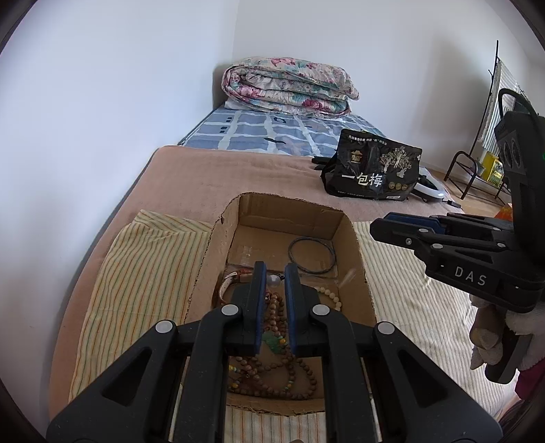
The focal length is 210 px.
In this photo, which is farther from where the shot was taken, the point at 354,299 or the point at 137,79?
the point at 137,79

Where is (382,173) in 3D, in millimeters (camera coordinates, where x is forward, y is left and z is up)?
(430, -250, 108)

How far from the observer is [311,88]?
950 millimetres

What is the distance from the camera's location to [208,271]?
215 mm

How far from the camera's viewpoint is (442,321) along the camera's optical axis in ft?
0.751

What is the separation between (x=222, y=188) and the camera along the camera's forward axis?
1.367 ft

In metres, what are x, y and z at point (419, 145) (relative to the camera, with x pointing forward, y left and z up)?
(1.610, -1.423, 0.724)

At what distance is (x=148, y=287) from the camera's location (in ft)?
0.750

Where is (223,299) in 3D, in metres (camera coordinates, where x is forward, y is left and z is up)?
(0.233, 0.057, -0.091)

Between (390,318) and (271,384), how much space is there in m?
0.179

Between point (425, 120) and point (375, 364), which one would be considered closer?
point (375, 364)

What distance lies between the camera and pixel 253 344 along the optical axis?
0.066 meters

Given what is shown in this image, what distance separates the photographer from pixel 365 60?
1158 mm

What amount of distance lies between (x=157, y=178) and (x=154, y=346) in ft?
1.414

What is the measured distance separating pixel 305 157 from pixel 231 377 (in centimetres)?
54.0

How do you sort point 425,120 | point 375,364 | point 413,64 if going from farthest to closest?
point 425,120
point 413,64
point 375,364

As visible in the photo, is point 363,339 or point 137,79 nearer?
point 363,339

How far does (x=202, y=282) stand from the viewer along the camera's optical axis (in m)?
0.197

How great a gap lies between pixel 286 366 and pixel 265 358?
2.4cm

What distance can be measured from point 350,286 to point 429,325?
6.32 inches

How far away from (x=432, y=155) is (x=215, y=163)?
220.4cm

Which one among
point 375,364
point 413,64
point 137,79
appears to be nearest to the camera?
point 375,364

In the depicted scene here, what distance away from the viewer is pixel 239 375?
0.551ft
